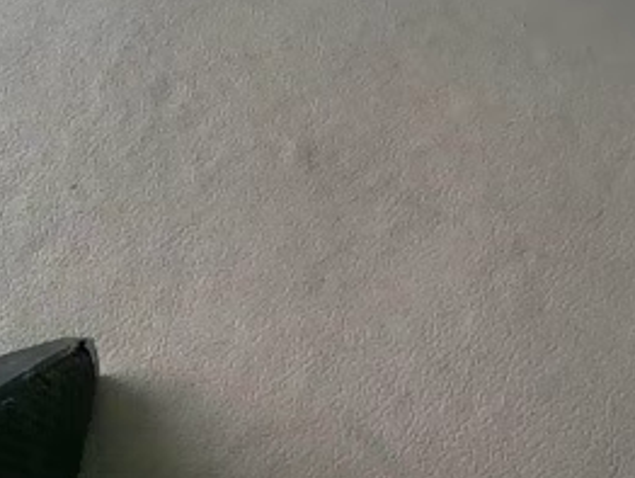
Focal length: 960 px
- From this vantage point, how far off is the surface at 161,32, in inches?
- 5.1 in
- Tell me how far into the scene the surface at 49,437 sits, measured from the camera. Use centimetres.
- 8.9 cm
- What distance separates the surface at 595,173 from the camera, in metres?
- 0.121 m
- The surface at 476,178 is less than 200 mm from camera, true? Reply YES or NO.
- YES
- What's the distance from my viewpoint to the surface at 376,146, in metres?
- 0.122 m
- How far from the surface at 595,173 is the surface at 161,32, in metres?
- 0.060 m
